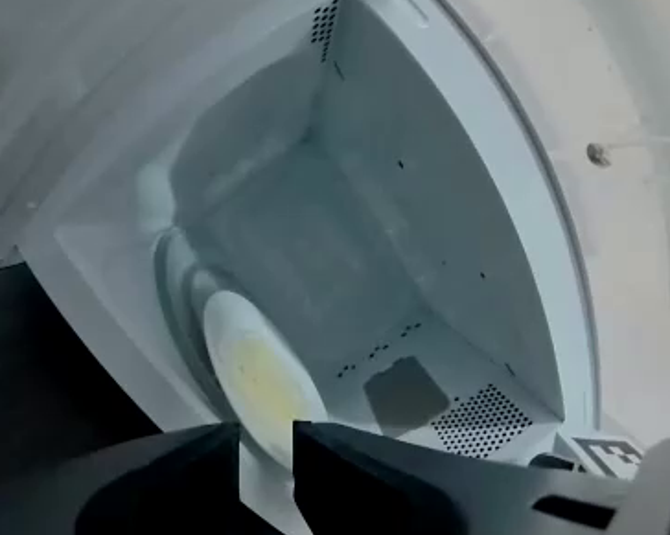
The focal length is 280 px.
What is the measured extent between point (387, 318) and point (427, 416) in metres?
0.158

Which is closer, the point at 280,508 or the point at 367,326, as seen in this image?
the point at 280,508

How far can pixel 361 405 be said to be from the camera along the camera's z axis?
12.05 inches

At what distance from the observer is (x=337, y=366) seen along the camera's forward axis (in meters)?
0.381

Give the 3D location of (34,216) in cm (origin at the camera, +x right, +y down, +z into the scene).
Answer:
(-14.3, -2.9, 8.7)

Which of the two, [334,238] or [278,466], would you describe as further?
[334,238]

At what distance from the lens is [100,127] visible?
8.9 cm

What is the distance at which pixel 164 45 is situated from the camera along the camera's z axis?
8.0 centimetres

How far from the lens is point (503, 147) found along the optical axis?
123 mm

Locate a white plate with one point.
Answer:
(258, 363)

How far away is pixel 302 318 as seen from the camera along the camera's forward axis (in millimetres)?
368

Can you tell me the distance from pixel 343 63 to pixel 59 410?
0.249m

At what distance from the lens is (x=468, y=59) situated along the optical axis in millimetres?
114

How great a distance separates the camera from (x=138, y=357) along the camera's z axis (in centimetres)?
12.0

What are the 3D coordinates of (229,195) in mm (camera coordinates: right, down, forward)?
(-133, -95, 338)

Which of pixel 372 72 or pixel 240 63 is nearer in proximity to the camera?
pixel 240 63

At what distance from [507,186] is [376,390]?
26.4 centimetres

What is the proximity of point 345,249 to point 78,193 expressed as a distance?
303mm
